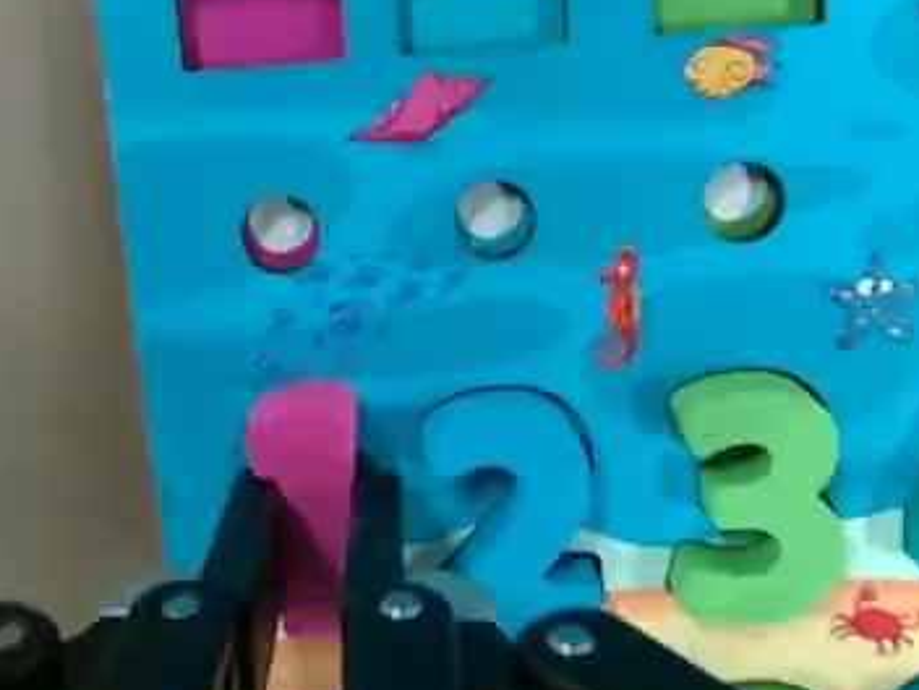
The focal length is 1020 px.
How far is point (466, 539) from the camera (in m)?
0.171
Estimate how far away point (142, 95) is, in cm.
16.5
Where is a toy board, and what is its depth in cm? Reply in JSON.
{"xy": [727, 197], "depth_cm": 16.6}
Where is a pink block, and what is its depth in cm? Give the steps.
Pixel: (304, 424)
Opposite edges: (301, 382), (301, 633)
Apparent size = 633 - 382 = 251 px
Real size ≈ 4.0 cm
Depth = focal length * real size / apparent size = 1020 * 4.0 / 251 = 16.3 cm
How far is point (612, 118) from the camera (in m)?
0.162
